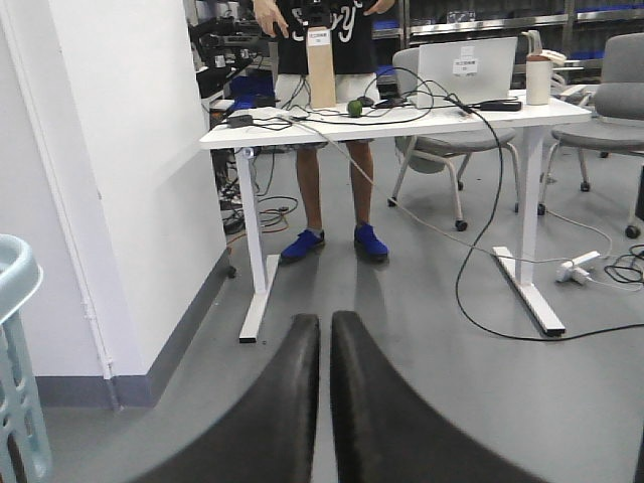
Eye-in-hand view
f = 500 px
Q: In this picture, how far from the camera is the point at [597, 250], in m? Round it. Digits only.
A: 2.30
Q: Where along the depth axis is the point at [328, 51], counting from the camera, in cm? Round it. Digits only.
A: 201
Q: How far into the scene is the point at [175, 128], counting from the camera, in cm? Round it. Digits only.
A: 185
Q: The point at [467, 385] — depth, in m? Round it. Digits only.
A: 1.49
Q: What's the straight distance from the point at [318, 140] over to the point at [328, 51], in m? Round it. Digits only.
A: 0.63
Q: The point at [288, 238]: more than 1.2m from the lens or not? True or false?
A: true
